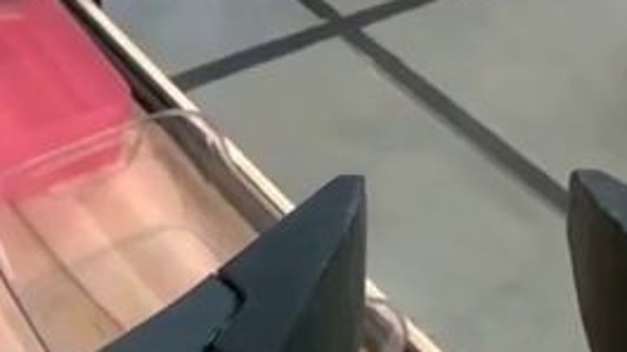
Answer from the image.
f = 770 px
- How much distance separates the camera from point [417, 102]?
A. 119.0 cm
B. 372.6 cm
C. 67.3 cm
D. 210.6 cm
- D. 210.6 cm
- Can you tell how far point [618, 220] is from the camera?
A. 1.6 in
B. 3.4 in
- B. 3.4 in
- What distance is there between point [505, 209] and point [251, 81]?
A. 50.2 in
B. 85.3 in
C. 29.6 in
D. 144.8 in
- C. 29.6 in
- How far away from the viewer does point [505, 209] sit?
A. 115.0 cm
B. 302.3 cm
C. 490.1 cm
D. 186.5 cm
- D. 186.5 cm
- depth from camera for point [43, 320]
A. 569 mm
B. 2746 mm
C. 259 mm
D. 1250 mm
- A. 569 mm
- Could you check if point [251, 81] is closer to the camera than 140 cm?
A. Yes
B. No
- B. No
